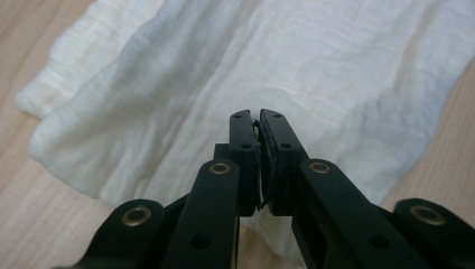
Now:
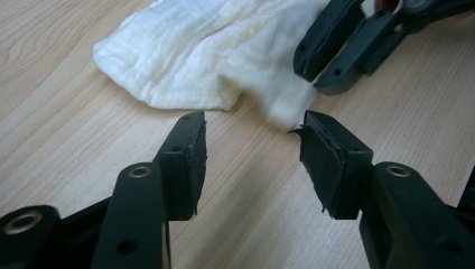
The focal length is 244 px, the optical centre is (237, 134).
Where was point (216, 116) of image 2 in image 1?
hidden
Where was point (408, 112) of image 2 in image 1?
[452, 128]
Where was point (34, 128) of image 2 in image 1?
out of view
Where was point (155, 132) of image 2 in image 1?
hidden
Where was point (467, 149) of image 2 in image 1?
out of view
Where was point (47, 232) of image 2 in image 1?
on the gripper
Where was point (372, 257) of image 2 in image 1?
on the gripper
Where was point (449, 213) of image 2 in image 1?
on the gripper
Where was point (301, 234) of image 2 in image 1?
out of view
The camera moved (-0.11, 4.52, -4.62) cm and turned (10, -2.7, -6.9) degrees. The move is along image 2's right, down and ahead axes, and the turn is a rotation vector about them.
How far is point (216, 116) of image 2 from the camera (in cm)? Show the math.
Match in image 1: hidden, so can't triangulate
Estimated depth ≈ 15.3 cm
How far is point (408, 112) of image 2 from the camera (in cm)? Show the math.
Match in image 1: (452, 128)
Lens distortion: small
Corrected for the turn = (452, 128) rotated by (-10, 2.7, 6.9) degrees = (475, 200)
Disparity in y = 200 - 112 = 88 px
Pixels from centre = 200 - 134 = 66 px
Depth = (focal length * move down - pixels from centre * move ahead) / disparity = (244 * 4.52 - 66 * (-4.62)) / 88 = (1102.88 - (-304.92)) / 88 = 1407.8 / 88 = 16.0 cm
